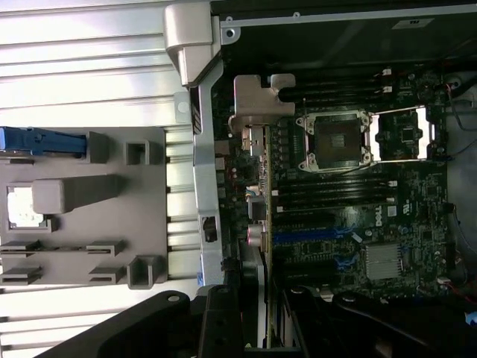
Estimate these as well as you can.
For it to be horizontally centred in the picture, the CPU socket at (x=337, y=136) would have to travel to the left.
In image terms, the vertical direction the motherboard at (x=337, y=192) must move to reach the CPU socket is up.
